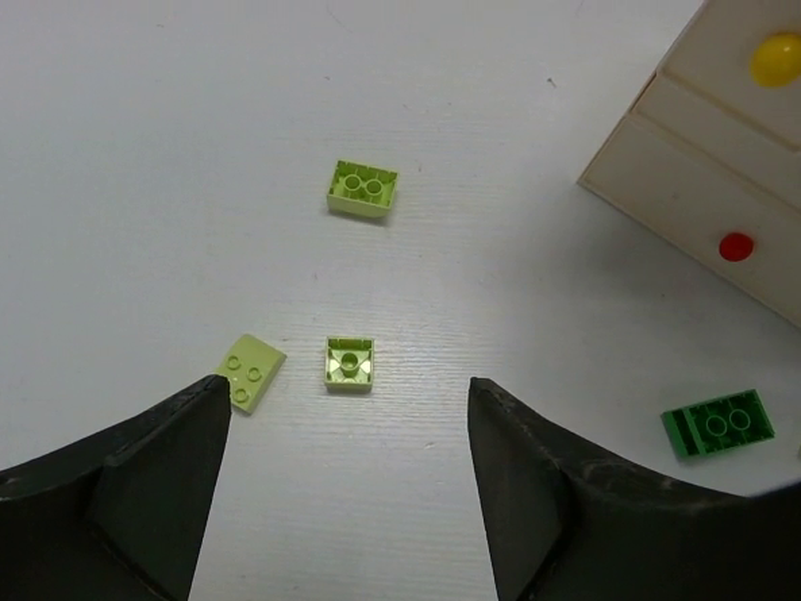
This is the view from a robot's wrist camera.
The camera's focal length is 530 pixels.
### If someone said the yellow knob is farther from the camera than the green brick at x=713, y=426, would they be wrong or right?
A) wrong B) right
A)

### Does reaching the green brick at x=713, y=426 with the camera take a longer move than reaching the yellow knob?
A) no B) yes
B)

### If a banner gradually covered the image from the bottom up, which of the green brick at x=713, y=426 or the yellow knob would be hidden first?
A) the yellow knob B) the green brick
B)

